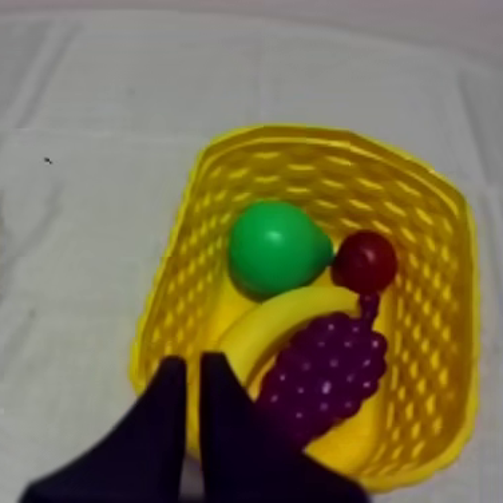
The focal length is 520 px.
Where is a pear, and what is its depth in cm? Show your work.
Pixel: (276, 248)
Endpoints: (236, 218), (307, 284)
Span in pixels = sqrt((307 - 236)^2 + (284 - 218)^2) = 97 px
Real span ≈ 6.6 cm
Distance from the camera = focal length * real span / span in pixels = 520 * 6.6 / 97 = 35.4 cm
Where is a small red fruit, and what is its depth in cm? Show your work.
Pixel: (367, 261)
Endpoints: (355, 290), (378, 235)
Span in pixels = sqrt((378 - 355)^2 + (290 - 235)^2) = 60 px
Real span ≈ 4.3 cm
Distance from the camera = focal length * real span / span in pixels = 520 * 4.3 / 60 = 37.3 cm
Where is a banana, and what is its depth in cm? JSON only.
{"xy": [278, 328], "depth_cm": 32.9}
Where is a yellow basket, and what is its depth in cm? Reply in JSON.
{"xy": [444, 241], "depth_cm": 32.5}
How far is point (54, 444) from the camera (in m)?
0.32
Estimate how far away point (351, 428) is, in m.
0.33
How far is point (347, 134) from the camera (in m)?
0.33
